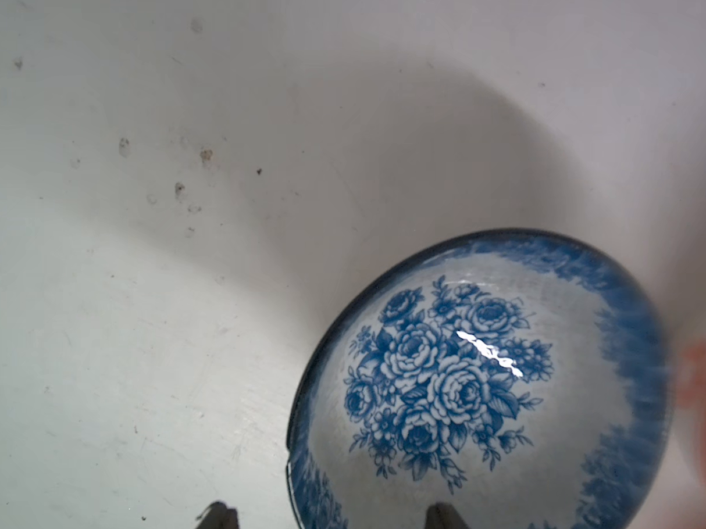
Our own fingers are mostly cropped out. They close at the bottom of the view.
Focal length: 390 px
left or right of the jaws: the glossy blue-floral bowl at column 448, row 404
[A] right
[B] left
A
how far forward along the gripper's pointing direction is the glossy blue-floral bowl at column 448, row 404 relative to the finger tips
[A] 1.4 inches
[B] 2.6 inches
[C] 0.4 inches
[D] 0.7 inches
B
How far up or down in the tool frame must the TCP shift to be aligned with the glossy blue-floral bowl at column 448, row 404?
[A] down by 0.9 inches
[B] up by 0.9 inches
A
